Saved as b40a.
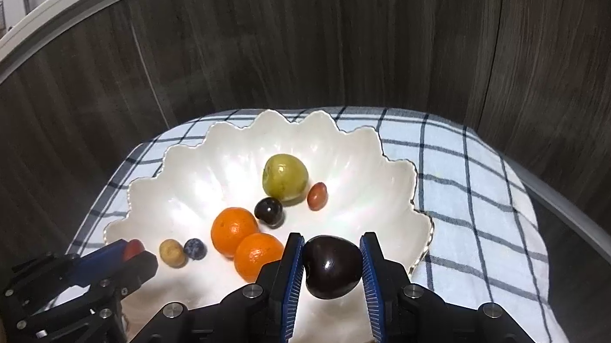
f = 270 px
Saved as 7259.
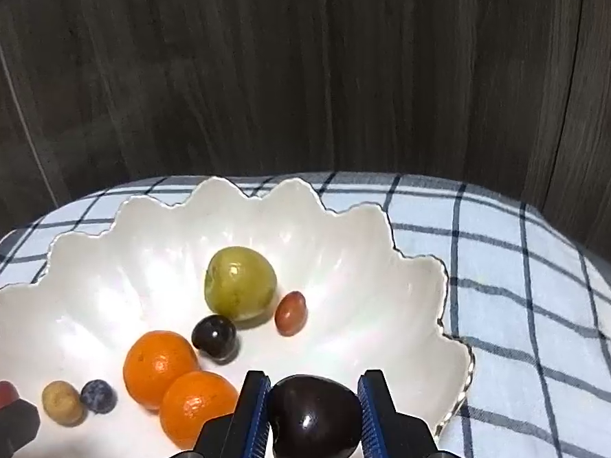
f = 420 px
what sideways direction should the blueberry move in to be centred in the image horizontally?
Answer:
right
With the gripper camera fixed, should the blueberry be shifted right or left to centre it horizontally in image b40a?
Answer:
right
